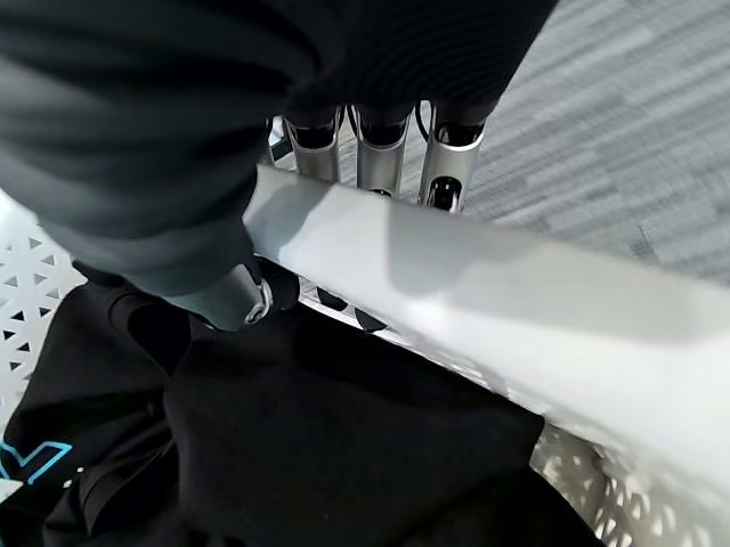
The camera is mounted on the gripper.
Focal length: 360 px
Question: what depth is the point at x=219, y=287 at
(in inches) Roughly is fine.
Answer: 4 in.

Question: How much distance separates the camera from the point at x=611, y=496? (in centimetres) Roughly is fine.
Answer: 14 cm.

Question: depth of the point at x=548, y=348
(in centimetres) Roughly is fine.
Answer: 8 cm.

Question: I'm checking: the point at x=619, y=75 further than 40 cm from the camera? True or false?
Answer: True.

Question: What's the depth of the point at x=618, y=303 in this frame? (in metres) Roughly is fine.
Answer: 0.07 m.

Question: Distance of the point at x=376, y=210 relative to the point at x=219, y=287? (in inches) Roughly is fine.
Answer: 2 in.

